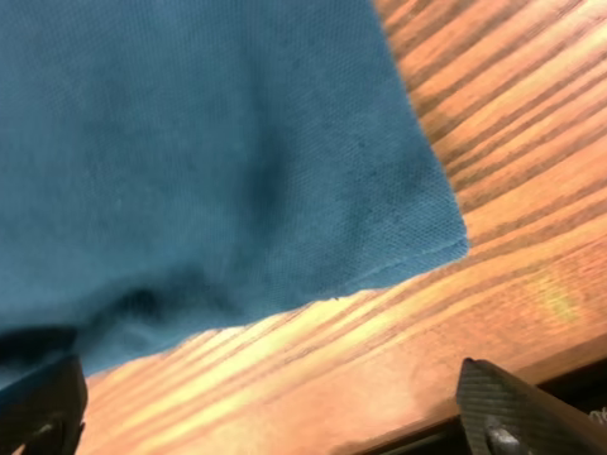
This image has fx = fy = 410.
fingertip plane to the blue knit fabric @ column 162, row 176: 1.7 inches.
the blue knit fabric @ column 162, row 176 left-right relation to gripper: Left.
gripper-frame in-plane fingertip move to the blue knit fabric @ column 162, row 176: 1.4 inches left, then 1.4 inches up.
